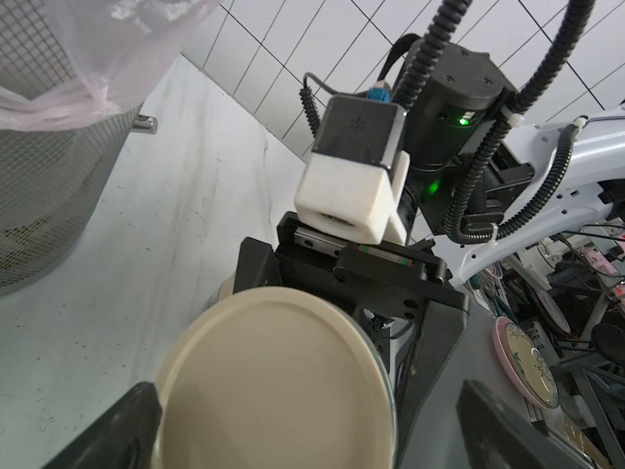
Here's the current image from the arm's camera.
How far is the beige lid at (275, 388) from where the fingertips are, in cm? 1.0 centimetres
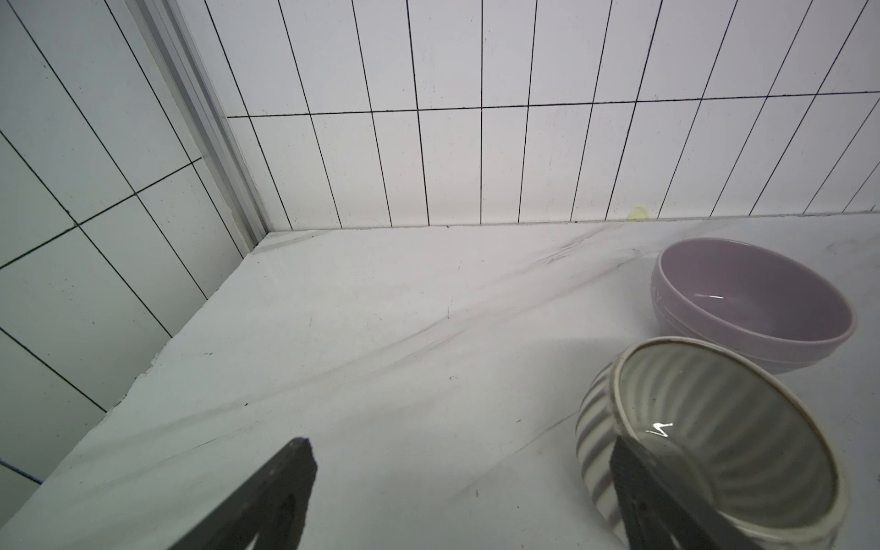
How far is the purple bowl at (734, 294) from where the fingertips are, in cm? 29.3 centimetres
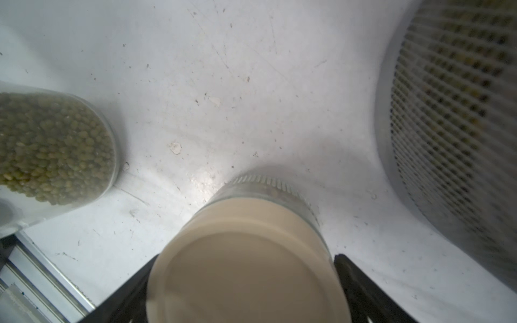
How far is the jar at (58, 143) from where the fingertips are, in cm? 13.4 centimetres
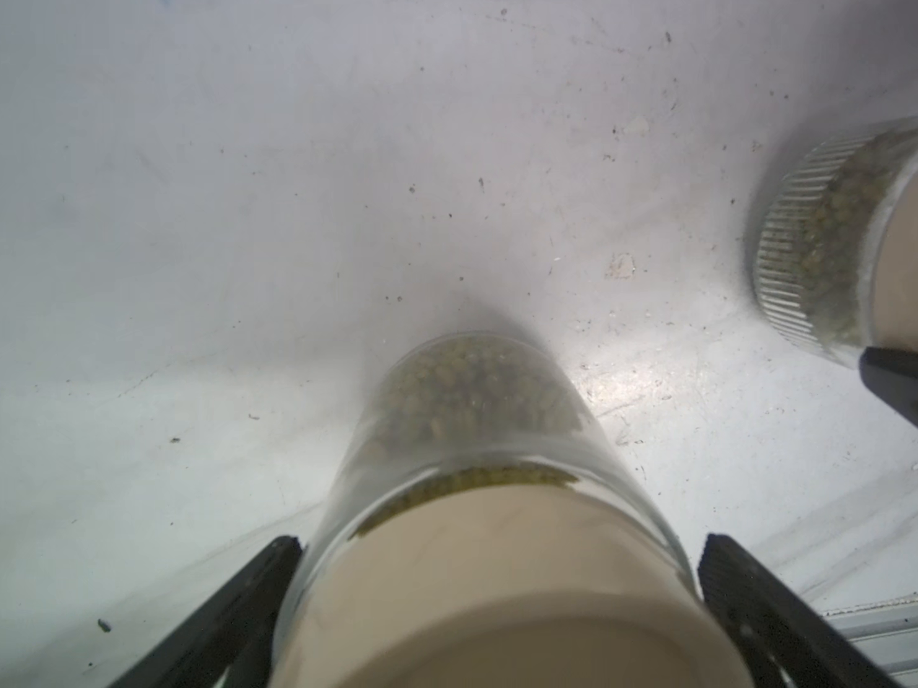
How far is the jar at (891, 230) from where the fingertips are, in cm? 13.1 centimetres
